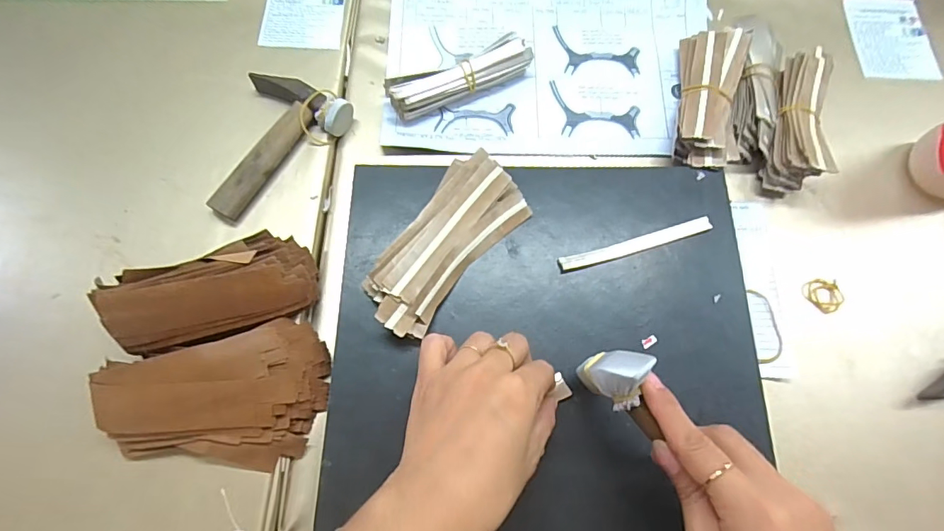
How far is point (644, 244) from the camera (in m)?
0.36
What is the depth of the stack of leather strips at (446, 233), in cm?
34.8
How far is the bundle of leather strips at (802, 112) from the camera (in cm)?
40.3
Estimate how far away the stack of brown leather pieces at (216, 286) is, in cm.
33.6
